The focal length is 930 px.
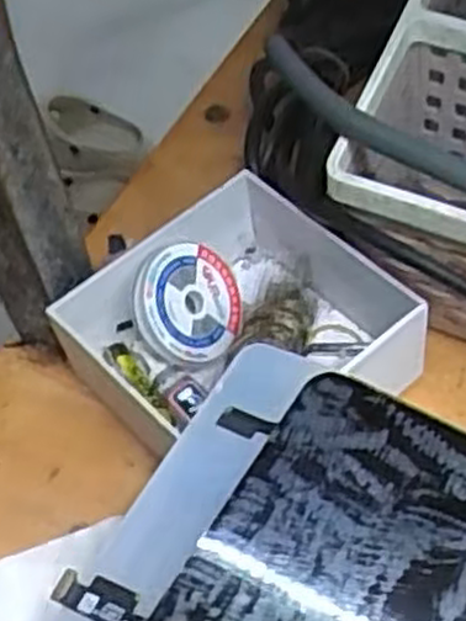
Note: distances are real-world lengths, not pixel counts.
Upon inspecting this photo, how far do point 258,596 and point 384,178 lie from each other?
0.615ft

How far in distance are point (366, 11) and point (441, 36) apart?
0.420ft

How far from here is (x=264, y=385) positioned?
0.711 ft

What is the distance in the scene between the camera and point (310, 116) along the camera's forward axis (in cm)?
44.0

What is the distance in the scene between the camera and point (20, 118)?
0.326 metres

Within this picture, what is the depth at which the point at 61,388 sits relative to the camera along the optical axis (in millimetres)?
388

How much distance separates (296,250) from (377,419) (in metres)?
0.194

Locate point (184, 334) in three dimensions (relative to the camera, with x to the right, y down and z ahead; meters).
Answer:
(-0.019, 0.010, 0.369)

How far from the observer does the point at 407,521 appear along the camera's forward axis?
18.9 centimetres

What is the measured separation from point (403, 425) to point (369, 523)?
2.4cm

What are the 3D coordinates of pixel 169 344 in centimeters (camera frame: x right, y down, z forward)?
(-2.4, 1.4, 36.5)

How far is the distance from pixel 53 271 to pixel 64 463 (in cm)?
7.5

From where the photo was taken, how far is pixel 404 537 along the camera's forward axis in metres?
0.187

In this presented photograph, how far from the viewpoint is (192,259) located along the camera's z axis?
1.227 feet

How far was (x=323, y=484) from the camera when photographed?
0.196 m

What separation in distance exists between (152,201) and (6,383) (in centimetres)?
11.8

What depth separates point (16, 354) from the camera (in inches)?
15.80

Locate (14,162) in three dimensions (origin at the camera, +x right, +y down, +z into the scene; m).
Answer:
(-0.073, -0.049, 0.326)
